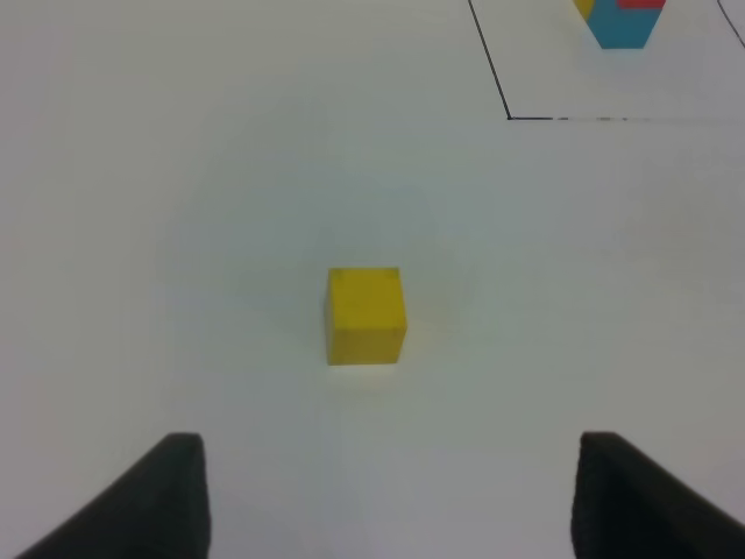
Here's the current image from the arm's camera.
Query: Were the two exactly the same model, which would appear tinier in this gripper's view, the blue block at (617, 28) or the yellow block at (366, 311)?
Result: the blue block
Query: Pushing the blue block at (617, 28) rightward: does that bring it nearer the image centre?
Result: no
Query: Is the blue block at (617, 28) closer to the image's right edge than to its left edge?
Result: yes
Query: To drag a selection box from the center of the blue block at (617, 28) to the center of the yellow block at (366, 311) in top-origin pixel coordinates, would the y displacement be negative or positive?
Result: positive
